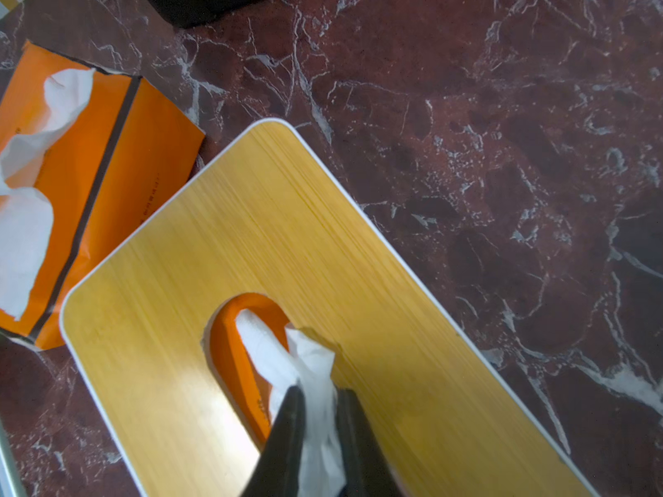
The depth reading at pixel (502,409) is 9.5 cm.
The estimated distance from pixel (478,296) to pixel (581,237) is 7.4 cm.
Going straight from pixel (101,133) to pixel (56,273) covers 7.6 cm.
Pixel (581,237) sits 18.6 cm from the camera.
